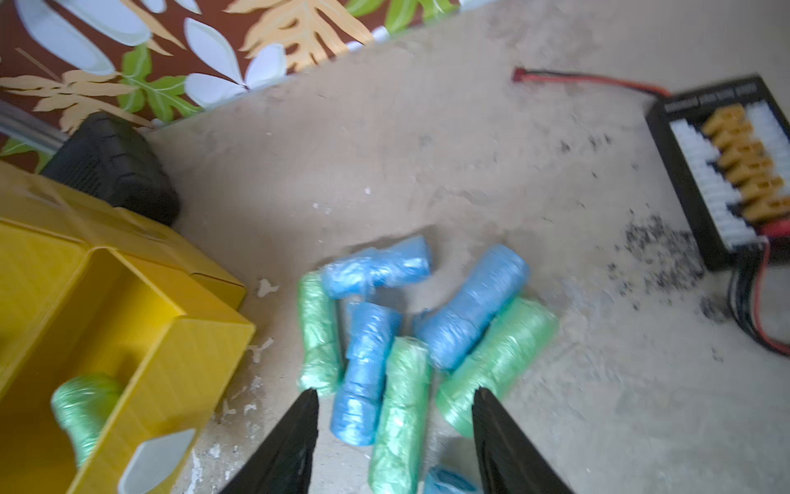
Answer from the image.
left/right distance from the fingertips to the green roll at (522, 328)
92 mm right
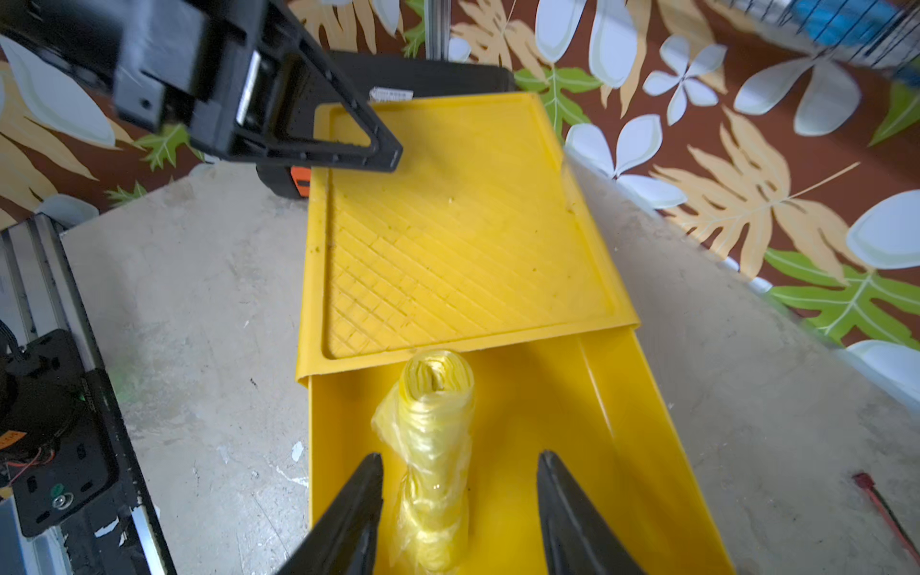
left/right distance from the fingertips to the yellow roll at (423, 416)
15 mm left
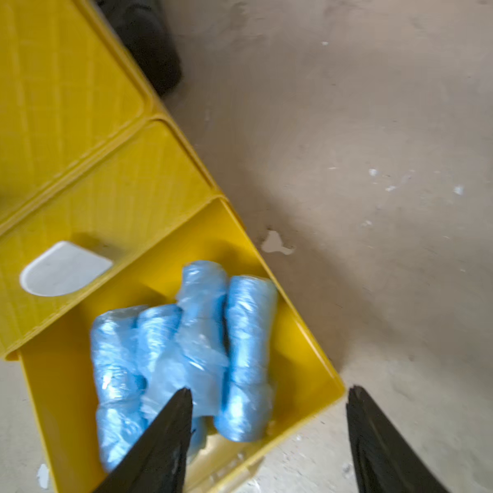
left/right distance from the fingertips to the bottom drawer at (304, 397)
27 mm right
